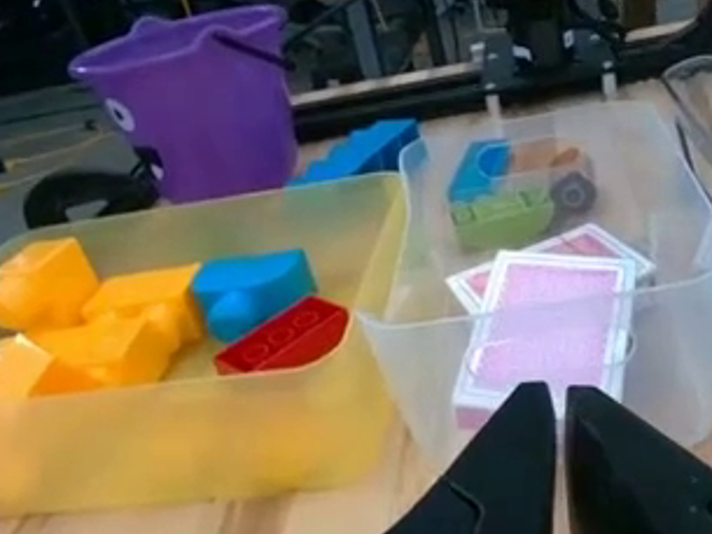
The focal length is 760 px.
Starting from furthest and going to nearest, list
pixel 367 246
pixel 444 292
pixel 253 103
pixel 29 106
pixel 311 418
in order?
pixel 29 106 → pixel 253 103 → pixel 367 246 → pixel 444 292 → pixel 311 418

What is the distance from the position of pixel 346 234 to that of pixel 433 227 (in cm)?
5.2

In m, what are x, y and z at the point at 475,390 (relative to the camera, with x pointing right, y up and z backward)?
(0.046, -0.047, -0.285)

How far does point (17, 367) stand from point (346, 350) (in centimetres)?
16.8

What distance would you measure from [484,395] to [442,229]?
19.7cm

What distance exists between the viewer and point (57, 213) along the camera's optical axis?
695 mm

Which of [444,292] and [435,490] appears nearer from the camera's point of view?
[435,490]

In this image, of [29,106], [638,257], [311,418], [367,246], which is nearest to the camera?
[311,418]

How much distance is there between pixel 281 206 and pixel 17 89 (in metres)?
5.030

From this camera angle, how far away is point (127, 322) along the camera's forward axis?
1.437 feet

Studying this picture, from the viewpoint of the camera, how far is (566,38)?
2.237ft

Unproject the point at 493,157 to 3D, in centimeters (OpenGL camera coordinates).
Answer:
(9.5, 7.5, -51.2)

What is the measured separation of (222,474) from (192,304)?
15.0 centimetres

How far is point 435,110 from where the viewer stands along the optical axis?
731 millimetres

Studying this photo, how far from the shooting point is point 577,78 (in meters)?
0.666

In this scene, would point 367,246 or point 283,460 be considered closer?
point 283,460

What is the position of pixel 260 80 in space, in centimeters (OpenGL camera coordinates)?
(-7.2, 14.6, -62.0)

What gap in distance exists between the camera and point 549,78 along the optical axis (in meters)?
0.677

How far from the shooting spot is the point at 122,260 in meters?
0.498

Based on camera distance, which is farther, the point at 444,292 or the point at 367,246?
the point at 367,246

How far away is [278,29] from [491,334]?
0.442 m

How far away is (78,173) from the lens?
690mm

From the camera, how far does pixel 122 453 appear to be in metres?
0.330
